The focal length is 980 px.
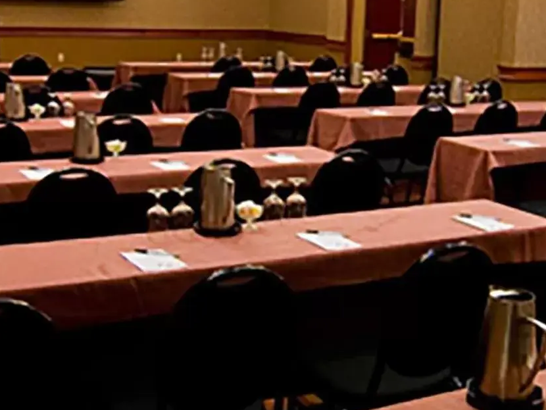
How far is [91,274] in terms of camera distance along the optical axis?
3163mm

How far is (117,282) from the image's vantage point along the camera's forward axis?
3132 mm

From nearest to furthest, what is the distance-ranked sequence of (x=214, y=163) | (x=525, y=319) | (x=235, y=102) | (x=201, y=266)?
(x=525, y=319), (x=201, y=266), (x=214, y=163), (x=235, y=102)

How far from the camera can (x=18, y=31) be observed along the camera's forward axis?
1473 centimetres

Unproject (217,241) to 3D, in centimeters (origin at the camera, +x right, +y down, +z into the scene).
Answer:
(-21, 14, 365)

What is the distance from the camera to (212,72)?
37.0ft

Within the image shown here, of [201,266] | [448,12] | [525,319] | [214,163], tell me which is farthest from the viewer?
[448,12]

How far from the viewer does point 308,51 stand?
52.0ft

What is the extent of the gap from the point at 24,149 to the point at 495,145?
111 inches

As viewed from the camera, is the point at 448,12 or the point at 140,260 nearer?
the point at 140,260

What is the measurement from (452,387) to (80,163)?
240cm

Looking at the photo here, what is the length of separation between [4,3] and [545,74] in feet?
26.8

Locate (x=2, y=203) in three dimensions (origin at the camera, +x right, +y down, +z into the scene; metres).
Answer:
(-1.25, -0.01, 4.52)

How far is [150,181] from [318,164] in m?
0.95

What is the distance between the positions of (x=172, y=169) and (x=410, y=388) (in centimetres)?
208

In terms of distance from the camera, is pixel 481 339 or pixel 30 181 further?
pixel 30 181

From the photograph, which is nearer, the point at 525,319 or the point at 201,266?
the point at 525,319

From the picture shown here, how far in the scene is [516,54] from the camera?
10.2m

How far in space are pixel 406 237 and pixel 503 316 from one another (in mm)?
1628

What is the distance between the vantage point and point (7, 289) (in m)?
2.98

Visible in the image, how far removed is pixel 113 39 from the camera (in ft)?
51.4

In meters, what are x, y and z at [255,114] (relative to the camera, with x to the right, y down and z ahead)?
(-0.15, -0.78, 8.60)

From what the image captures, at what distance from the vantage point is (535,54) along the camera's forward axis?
10338mm
